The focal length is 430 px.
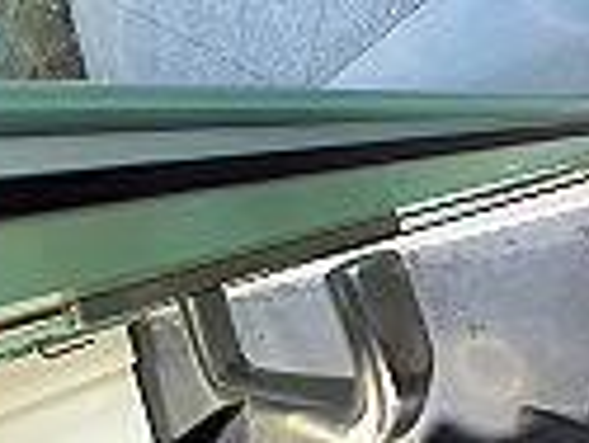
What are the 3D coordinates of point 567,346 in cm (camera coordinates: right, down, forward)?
(72.6, 33.3, 108.2)

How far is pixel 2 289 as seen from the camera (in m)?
0.134

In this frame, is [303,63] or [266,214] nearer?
[266,214]

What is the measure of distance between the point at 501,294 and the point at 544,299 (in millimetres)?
123

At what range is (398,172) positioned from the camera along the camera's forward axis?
7.95 inches

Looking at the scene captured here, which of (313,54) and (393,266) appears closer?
(393,266)

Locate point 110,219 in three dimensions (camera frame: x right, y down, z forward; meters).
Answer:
(-0.055, -0.001, 0.133)

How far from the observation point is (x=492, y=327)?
4.132ft

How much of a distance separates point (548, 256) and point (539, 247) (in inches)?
1.33

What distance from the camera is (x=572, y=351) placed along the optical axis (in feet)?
3.518

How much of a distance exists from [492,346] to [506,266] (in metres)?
0.269

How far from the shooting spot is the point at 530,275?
3.721ft

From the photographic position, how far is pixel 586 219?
38.93 inches

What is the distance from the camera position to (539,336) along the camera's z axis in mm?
1143

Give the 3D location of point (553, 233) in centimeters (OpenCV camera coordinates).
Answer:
(67.4, 3.1, 106.3)

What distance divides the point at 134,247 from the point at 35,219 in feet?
0.124

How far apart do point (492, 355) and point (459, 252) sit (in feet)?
1.095

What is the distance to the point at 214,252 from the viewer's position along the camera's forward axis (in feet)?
0.557

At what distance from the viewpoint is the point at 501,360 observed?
124.9 cm

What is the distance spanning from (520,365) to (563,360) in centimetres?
12.9
